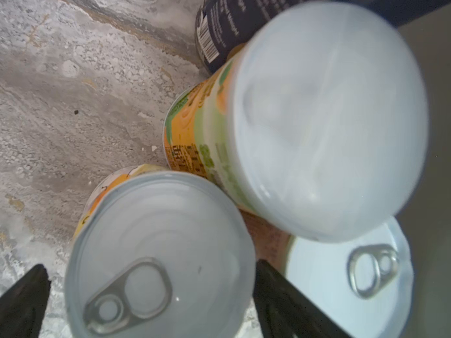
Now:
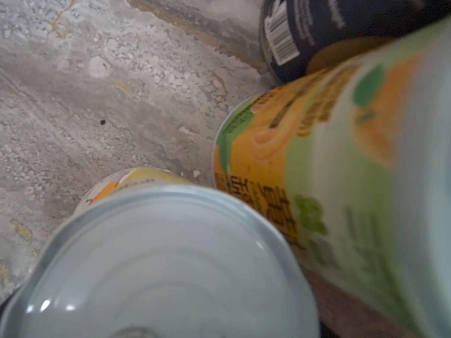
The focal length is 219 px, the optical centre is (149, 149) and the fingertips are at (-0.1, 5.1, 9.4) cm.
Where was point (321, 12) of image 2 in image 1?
[225, 24]
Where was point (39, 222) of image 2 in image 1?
[29, 195]
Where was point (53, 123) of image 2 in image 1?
[36, 115]
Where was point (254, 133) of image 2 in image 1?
[182, 111]
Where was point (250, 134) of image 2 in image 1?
[180, 112]
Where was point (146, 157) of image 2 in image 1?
[113, 138]
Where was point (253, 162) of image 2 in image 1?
[181, 131]
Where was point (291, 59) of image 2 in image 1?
[215, 57]
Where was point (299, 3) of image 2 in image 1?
[213, 17]
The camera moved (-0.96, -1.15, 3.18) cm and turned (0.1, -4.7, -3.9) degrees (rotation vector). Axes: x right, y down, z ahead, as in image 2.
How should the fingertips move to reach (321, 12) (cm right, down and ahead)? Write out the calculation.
Same point in image 1: (225, 24)
Lens distortion: small
Without the rotation = (225, 24) rotated by (-0.1, 4.7, 3.9) degrees = (254, 26)
Parallax in x = 254 - 321 = -67 px
Pixels from centre = 254 - 149 = 105 px
Depth = (focal length * move right - pixels from centre * move ahead) / parallax = (219 * (-0.96) - 105 * 3.18) / (-67) = (-210.24 - 333.9) / (-67) = -544.14 / (-67) = 8.1 cm
Right of the camera ~ 6.4 cm
Down from the camera ~ -4.8 cm
Offset = (right, down, depth) - fingertips = (6.4, -4.8, 8.1) - (-0.1, 5.1, 9.4) = (6.5, -9.9, -1.3) cm
Is that point where the fingertips would close? no
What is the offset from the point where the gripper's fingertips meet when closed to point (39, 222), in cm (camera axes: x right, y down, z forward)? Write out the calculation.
Same point in image 1: (29, 195)
Lens distortion: small
Without the rotation = (29, 195) rotated by (-0.1, 4.7, 3.9) degrees = (49, 186)
Parallax in y = 186 - 222 = -36 px
Pixels from centre = 186 - 149 = 37 px
Depth = (focal length * move down - pixels from centre * move ahead) / parallax = (219 * (-1.15) - 37 * 3.18) / (-36) = (-251.85 - 117.66) / (-36) = -369.51 / (-36) = 10.3 cm
Right of the camera ~ -5.1 cm
Down from the camera ~ 3.2 cm
Offset = (right, down, depth) - fingertips = (-5.1, 3.2, 10.3) - (-0.1, 5.1, 9.4) = (-5.0, -1.9, 0.9) cm
Is that point where the fingertips would close? no
